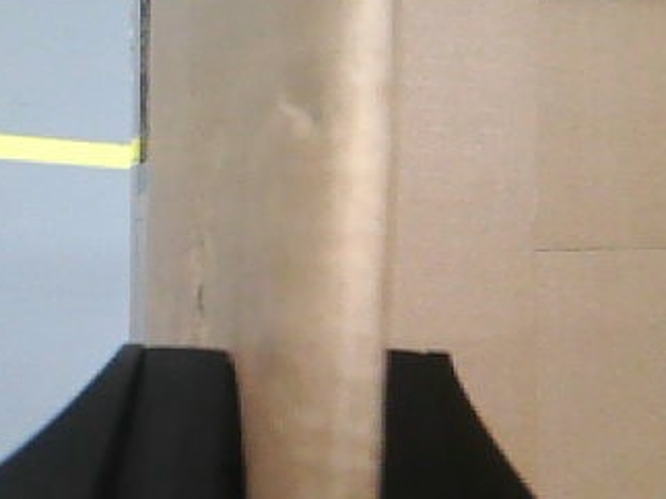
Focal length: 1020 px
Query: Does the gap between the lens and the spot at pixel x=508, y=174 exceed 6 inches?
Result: yes
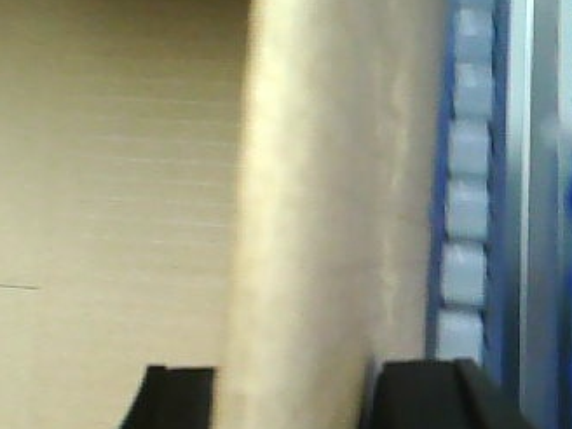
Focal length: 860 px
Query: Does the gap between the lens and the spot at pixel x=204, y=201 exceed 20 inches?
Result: no
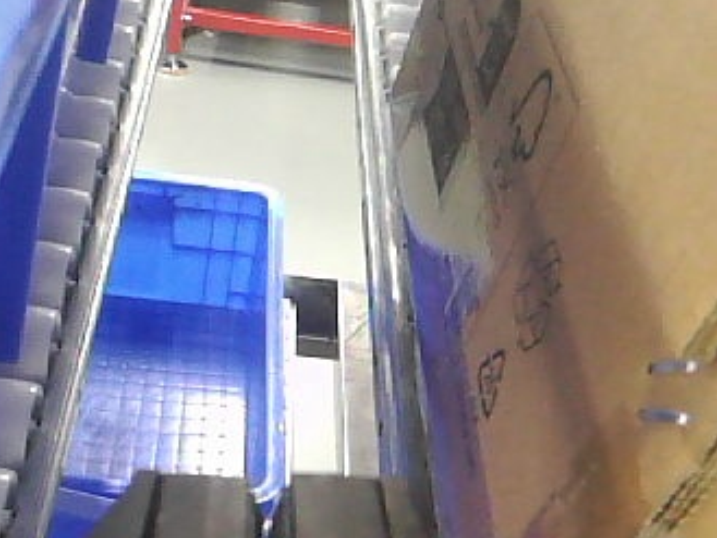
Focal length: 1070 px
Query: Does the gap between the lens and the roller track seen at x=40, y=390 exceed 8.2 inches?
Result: yes
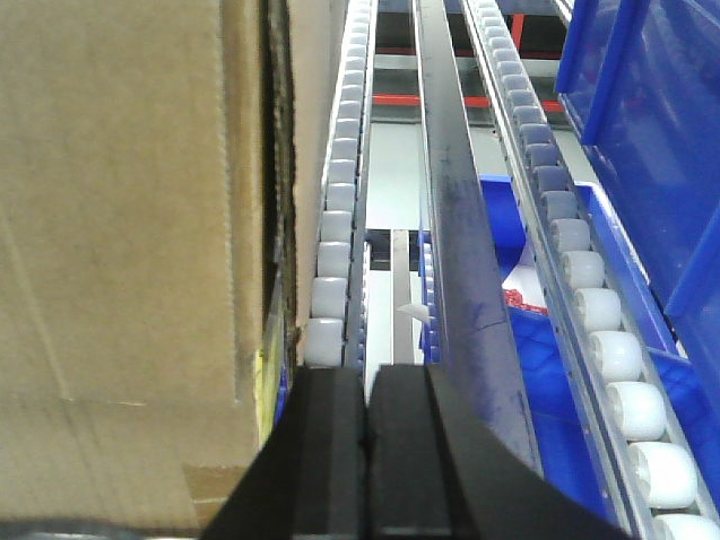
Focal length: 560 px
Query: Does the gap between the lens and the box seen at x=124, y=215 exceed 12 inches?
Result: no
